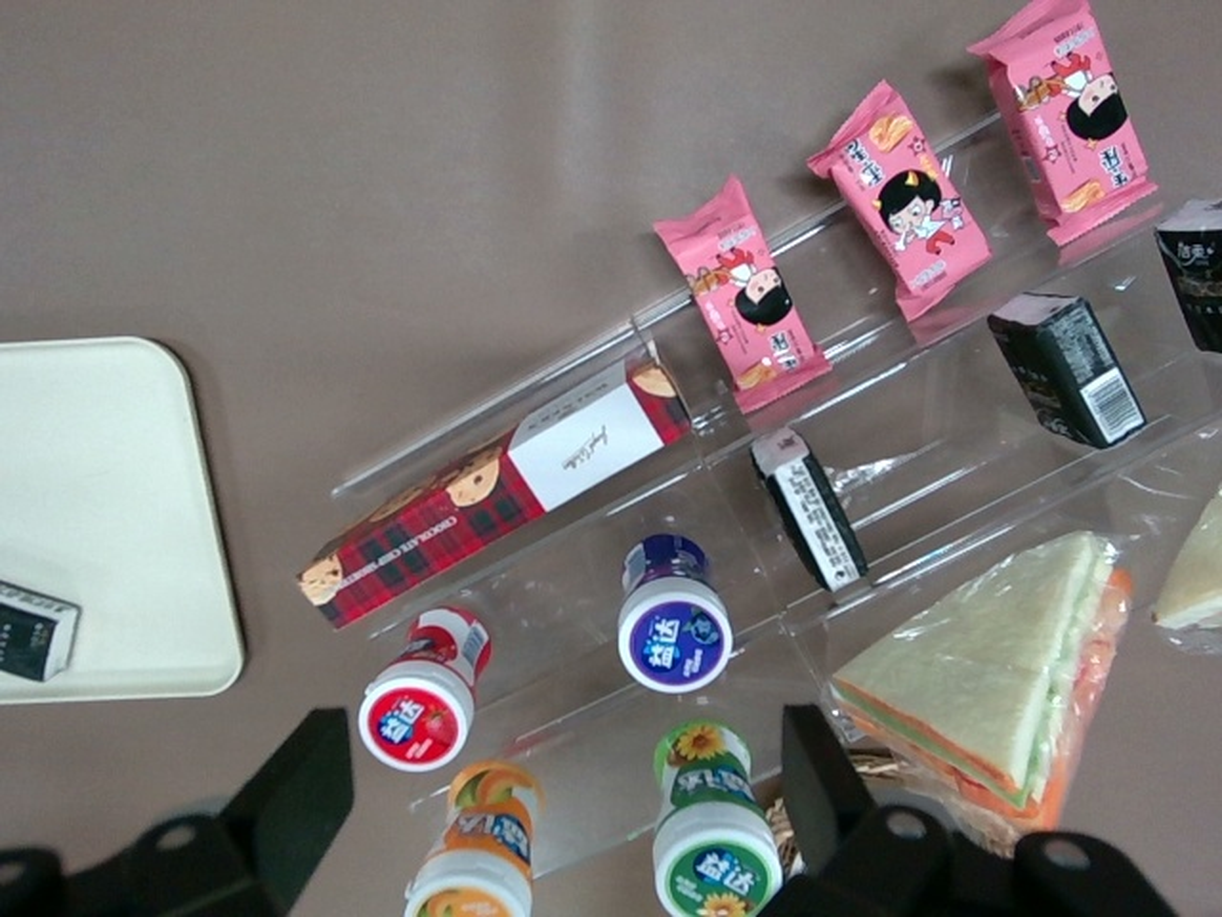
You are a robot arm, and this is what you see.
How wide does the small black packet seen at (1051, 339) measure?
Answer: Just about 4.6 centimeters.
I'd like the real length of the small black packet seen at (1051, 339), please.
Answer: It measures roughly 8.2 centimeters.
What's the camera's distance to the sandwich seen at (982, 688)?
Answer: 30.3 centimeters from the camera.
